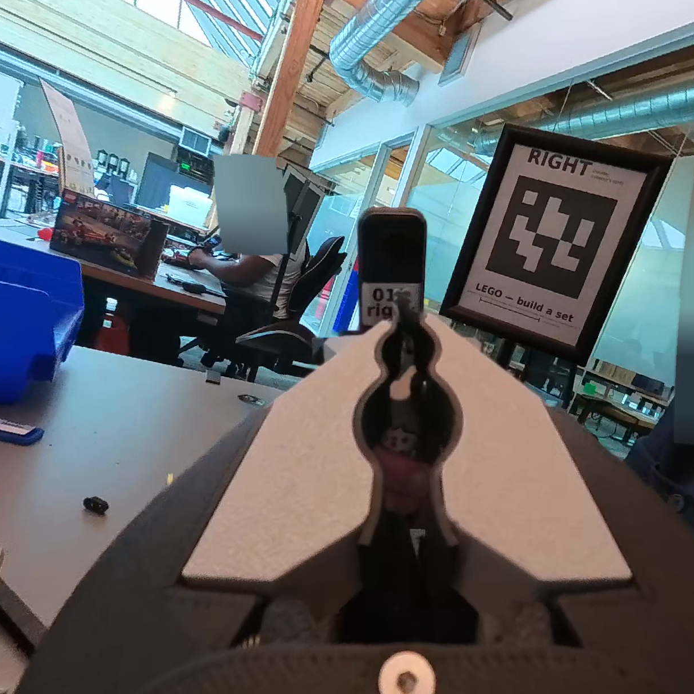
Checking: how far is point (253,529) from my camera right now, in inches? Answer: That's 2.8 in.
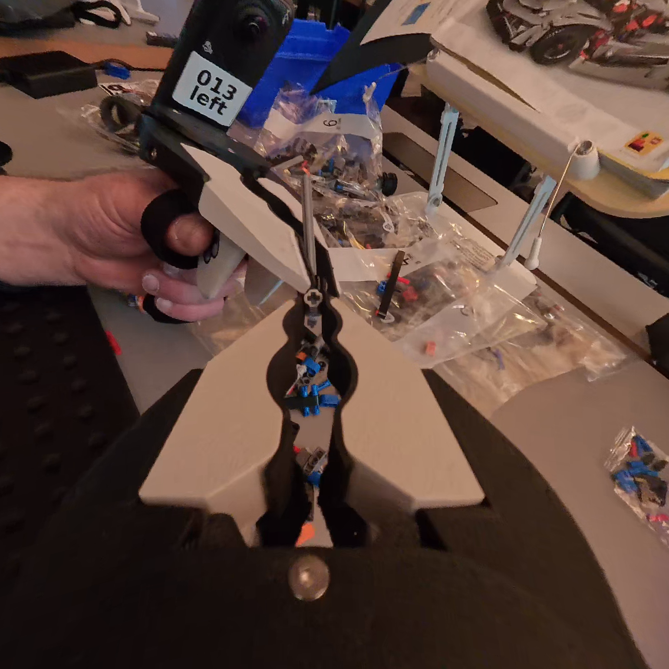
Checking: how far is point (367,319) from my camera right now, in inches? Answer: That's 13.7 in.
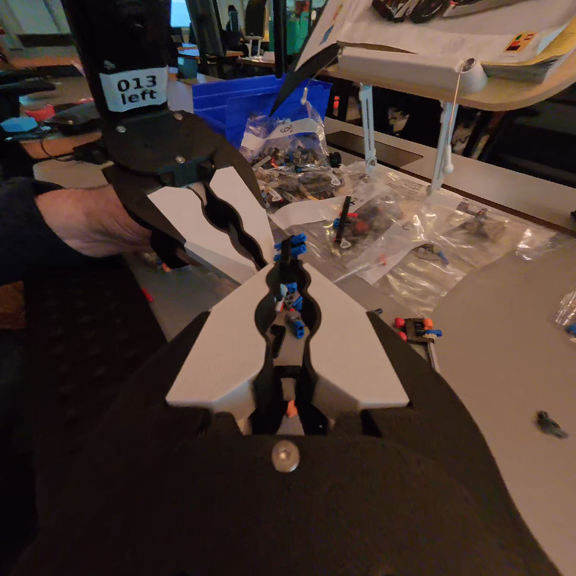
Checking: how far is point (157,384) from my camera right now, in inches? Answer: That's 2.7 in.
